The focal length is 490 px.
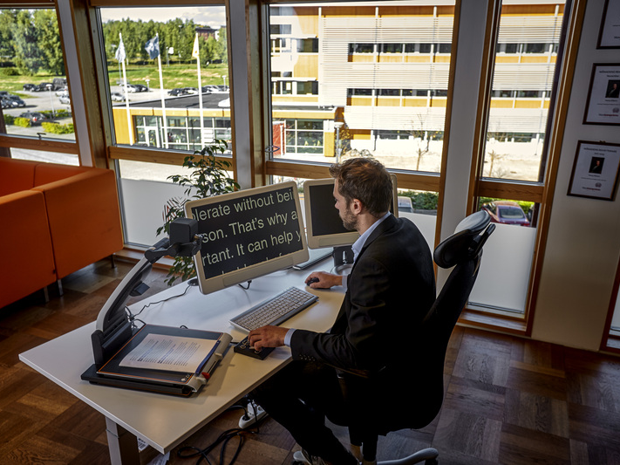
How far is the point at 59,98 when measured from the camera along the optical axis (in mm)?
4637

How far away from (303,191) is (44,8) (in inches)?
140

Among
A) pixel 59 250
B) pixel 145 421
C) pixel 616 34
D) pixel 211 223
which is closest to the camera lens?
pixel 145 421

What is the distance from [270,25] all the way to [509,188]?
210 centimetres

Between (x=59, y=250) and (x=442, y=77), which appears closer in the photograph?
(x=442, y=77)

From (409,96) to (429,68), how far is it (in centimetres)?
22

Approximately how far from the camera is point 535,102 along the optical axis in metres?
3.11

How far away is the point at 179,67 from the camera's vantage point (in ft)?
13.3

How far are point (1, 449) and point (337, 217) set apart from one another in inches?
80.2

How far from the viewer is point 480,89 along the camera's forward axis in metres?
3.04

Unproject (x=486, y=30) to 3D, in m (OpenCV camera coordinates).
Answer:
(1.07, -1.22, 2.93)

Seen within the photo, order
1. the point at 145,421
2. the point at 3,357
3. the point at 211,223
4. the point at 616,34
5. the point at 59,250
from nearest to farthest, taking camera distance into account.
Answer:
the point at 145,421, the point at 211,223, the point at 616,34, the point at 3,357, the point at 59,250

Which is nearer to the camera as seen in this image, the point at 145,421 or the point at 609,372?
the point at 145,421

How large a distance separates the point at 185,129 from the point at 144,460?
108 inches

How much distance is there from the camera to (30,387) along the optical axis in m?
2.89

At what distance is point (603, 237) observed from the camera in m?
3.02

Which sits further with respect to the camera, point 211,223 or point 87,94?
point 87,94

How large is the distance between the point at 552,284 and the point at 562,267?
0.14m

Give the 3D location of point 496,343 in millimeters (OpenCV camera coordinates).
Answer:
(1292, 767, 3351)

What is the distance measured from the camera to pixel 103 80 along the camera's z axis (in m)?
4.36

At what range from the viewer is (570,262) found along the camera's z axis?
123 inches

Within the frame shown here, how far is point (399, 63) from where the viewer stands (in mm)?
3345

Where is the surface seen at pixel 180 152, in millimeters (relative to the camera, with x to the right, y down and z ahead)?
(-1114, -693, 4207)
